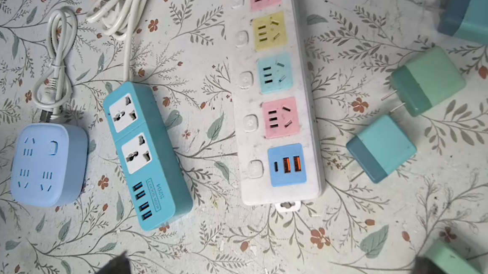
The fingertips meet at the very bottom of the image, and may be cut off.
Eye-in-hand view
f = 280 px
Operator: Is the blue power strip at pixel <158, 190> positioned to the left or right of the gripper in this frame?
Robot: left
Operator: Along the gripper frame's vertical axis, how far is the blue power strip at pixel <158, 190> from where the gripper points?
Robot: down by 118 millimeters
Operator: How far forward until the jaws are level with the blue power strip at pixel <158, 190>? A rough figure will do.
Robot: ~173 millimeters
